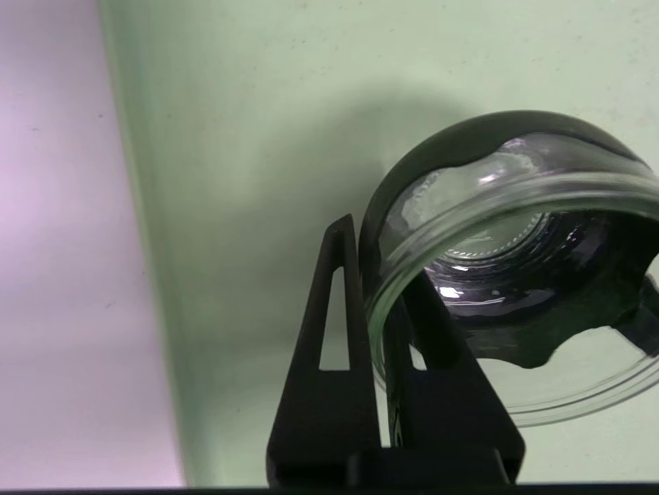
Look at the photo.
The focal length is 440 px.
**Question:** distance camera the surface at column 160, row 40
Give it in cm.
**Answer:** 13.4

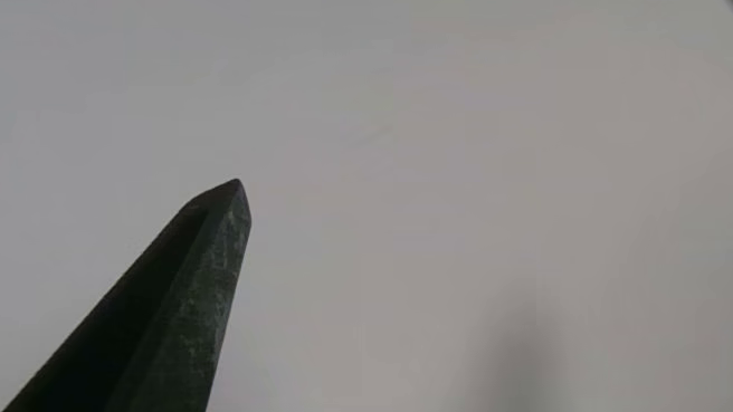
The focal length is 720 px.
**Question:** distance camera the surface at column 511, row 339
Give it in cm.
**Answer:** 20.8

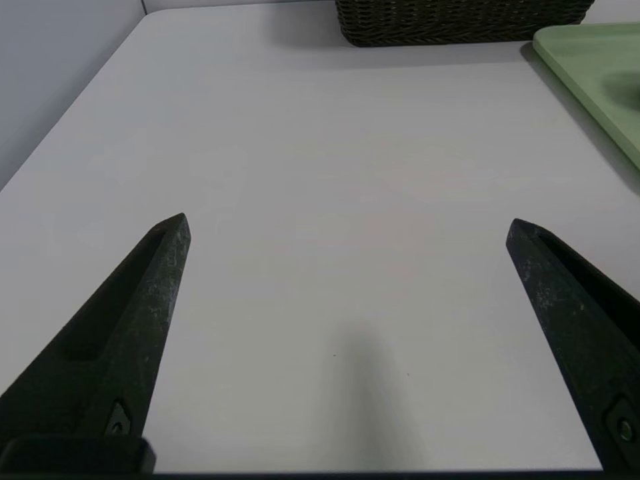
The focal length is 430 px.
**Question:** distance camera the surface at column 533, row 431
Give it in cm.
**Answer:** 16.5

